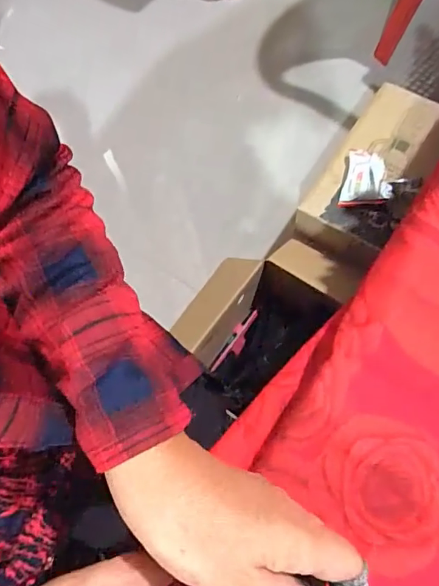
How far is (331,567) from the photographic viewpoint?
23.2 centimetres

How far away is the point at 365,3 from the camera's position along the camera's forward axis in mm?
1310

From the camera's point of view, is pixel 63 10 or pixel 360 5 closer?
pixel 360 5

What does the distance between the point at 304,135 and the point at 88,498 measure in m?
1.092

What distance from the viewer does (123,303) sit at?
26.1cm

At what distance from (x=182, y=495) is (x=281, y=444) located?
135mm

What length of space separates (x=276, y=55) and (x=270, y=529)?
145.4 centimetres

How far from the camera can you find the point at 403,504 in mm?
314

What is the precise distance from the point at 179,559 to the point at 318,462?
0.147 meters

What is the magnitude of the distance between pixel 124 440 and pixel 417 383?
0.228 meters

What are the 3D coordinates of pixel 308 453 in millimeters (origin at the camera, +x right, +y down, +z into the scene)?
(63, 113, 331)

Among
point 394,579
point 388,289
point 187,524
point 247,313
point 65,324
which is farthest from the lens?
point 247,313

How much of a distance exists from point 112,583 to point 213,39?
152.4cm

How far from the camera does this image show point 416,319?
1.203 ft

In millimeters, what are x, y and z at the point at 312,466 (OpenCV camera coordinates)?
(65, 121, 327)

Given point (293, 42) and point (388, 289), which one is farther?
point (293, 42)

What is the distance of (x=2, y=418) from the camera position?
19.1 centimetres

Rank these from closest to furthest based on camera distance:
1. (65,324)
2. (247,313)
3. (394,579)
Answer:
(65,324) < (394,579) < (247,313)

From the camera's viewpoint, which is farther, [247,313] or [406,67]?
[406,67]

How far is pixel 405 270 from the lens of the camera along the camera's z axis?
1.269 feet

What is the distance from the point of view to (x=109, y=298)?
0.835 feet

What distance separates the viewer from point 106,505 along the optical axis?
13.53 inches

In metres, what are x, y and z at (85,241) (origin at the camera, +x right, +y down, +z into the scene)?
(-0.076, -0.029, 0.266)
